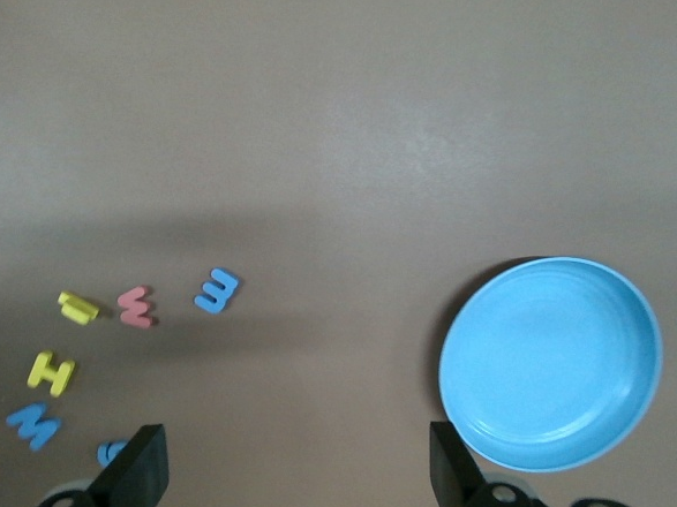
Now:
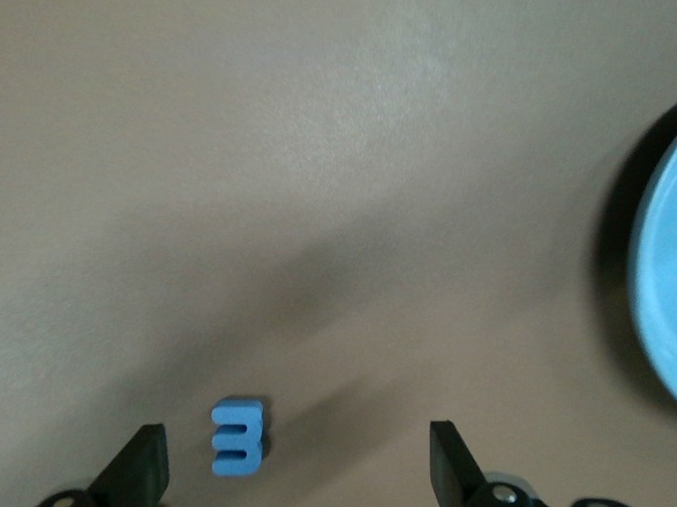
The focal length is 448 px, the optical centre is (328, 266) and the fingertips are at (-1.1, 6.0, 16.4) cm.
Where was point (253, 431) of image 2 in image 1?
[227, 291]
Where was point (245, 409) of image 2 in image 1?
[230, 278]
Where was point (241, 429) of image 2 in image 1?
[222, 287]
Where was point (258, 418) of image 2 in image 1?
[234, 287]
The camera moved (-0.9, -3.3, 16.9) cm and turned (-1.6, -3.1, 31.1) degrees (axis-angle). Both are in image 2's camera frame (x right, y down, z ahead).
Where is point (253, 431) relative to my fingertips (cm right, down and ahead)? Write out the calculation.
In image 1: (227, 291)
Lens distortion: small
With the camera's turn undone = (227, 291) rotated by (1.6, 3.1, -31.1) degrees = (275, 320)
Disparity in y = 320 − 431 = -111 px
Pixels from centre = 320 − 266 = 54 px
Depth = (focal length × move down − pixels from centre × move ahead) ÷ disparity = (448 × (-3.3) − 54 × 16.9) ÷ (-111) = (-1478.4 − 912.6) ÷ (-111) = -2391 ÷ (-111) = 21.5 cm
Right of the camera = (x − centre x) × depth ÷ focal length = (253 − 328) × 21.5 ÷ 448 = -3.6 cm
Down from the camera = (y − centre y) × depth ÷ focal length = (431 − 266) × 21.5 ÷ 448 = 7.9 cm
From the fingertips = (right, down, depth) − fingertips = (-3.6, 7.9, 21.5) − (-1.1, 6.0, 16.4) = (-2.5, 1.9, 5.1) cm
Would closing now pinch that exact spot? no
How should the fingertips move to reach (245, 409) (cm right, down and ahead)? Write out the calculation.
In image 1: (230, 278)
Lens distortion: small
With the camera's turn undone = (230, 278) rotated by (1.6, 3.1, -31.1) degrees = (271, 308)
Disparity in y = 308 − 409 = -101 px
Pixels from centre = 308 − 266 = 42 px
Depth = (focal length × move down − pixels from centre × move ahead) ÷ disparity = (448 × (-3.3) − 42 × 16.9) ÷ (-101) = (-1478.4 − 709.8) ÷ (-101) = -2188.2 ÷ (-101) = 21.7 cm
Right of the camera = (x − centre x) × depth ÷ focal length = (245 − 328) × 21.7 ÷ 448 = -4.0 cm
Down from the camera = (y − centre y) × depth ÷ focal length = (409 − 266) × 21.7 ÷ 448 = 6.9 cm
From the fingertips = (right, down, depth) − fingertips = (-4.0, 6.9, 21.7) − (-1.1, 6.0, 16.4) = (-2.9, 0.9, 5.3) cm
Would closing now pinch that exact spot? no
